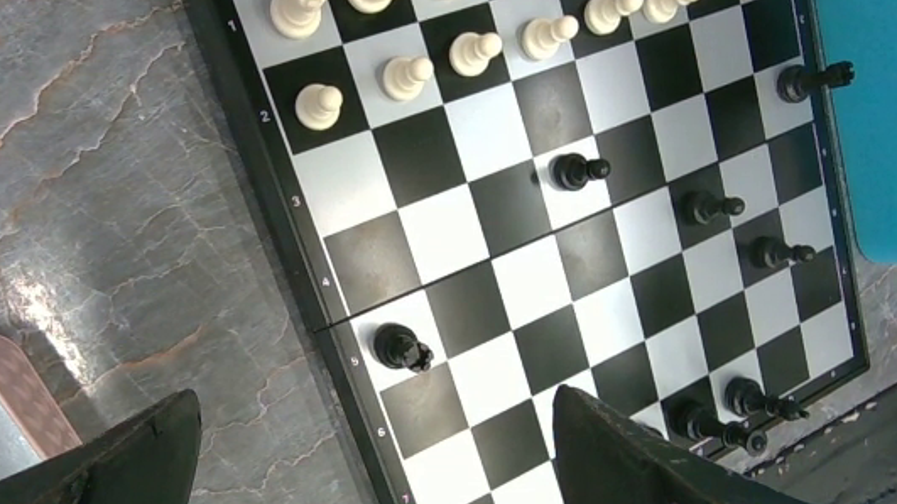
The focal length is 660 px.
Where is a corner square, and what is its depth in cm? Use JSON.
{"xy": [367, 252], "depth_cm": 25.4}
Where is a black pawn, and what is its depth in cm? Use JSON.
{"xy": [397, 349], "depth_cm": 24.9}
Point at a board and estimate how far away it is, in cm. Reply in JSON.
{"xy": [416, 213], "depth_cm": 25.8}
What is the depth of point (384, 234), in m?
0.255
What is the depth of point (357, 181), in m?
0.249
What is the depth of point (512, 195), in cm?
27.1
